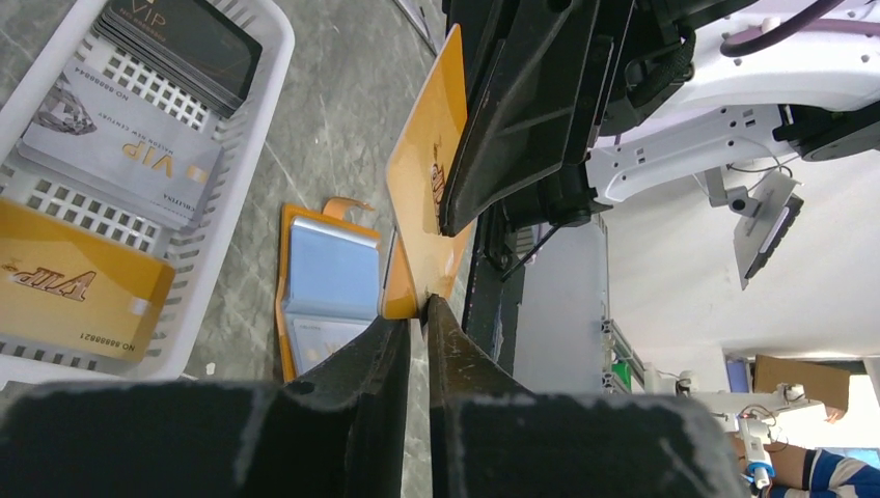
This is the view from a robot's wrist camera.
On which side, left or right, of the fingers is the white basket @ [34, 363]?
left

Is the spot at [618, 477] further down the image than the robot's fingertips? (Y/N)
Y.

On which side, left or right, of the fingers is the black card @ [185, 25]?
left

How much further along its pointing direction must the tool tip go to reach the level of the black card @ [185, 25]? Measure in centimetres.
21

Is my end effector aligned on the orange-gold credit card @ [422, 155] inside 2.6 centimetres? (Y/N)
N.

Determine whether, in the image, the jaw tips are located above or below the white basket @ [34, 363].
Above.

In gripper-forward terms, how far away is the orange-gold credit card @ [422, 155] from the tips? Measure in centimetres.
1

